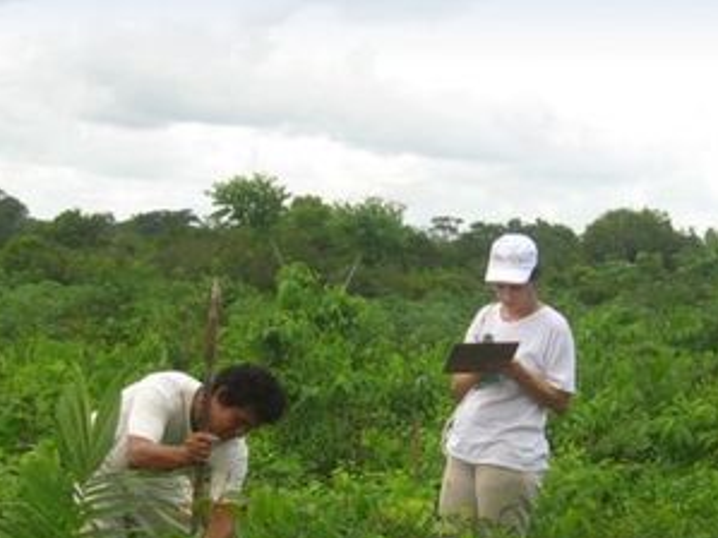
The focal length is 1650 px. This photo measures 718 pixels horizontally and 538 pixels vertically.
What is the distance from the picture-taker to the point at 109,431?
3270 mm

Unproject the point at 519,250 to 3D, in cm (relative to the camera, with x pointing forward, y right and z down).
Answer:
(579, 57, -6)

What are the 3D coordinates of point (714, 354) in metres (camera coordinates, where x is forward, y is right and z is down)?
(13.75, 2.98, 0.72)

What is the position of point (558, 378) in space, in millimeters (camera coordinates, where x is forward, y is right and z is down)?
(5823, 708, 388)

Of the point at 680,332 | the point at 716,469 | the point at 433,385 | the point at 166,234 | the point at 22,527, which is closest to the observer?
the point at 22,527

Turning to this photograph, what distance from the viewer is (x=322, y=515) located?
5619 mm

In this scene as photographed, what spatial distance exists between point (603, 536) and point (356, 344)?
482 centimetres

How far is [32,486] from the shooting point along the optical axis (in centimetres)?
314

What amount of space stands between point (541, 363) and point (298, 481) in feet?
8.40

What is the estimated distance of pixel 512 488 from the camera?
229 inches

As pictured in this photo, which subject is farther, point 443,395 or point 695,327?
point 695,327

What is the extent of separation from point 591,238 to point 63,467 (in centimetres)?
3097

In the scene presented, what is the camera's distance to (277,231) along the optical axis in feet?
93.4

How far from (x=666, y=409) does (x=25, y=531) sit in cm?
726

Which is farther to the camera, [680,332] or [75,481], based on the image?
[680,332]

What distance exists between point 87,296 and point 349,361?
6659 millimetres

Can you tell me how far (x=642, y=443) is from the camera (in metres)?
9.22

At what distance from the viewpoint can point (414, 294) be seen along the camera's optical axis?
75.7ft

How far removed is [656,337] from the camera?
47.1 ft

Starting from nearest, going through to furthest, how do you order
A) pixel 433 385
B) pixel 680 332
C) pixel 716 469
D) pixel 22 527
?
pixel 22 527
pixel 716 469
pixel 433 385
pixel 680 332

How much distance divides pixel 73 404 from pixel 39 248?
2030cm

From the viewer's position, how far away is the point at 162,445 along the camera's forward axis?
16.6 ft

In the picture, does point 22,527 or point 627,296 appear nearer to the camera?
point 22,527
